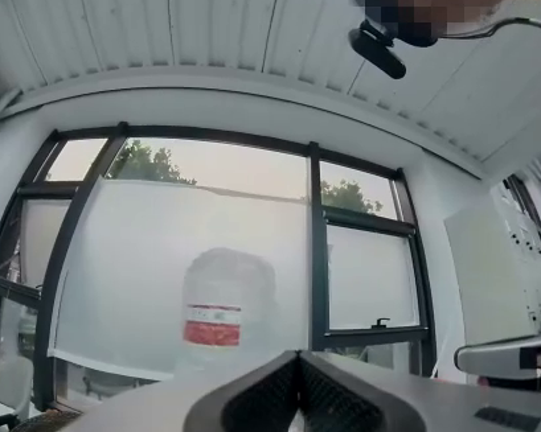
depth from camera for the bottle seen at <226, 304>
Write numbers in words.
Answer: forty-seven centimetres
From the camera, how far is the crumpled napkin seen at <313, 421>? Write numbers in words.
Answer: crumpled napkin not found
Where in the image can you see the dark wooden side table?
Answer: not in the image
